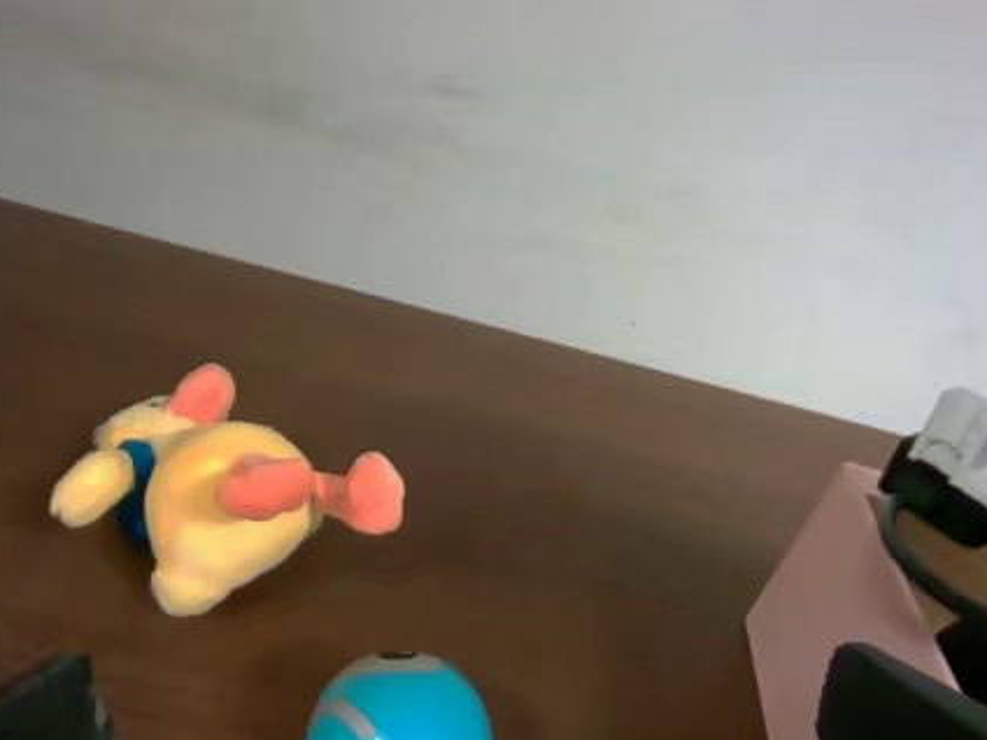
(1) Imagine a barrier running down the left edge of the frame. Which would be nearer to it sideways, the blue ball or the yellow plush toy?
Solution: the yellow plush toy
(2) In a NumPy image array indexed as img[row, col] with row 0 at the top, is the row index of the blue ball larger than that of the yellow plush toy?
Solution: yes
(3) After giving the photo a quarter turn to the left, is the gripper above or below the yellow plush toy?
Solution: above
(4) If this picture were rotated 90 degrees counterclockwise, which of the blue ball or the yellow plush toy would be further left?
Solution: the yellow plush toy
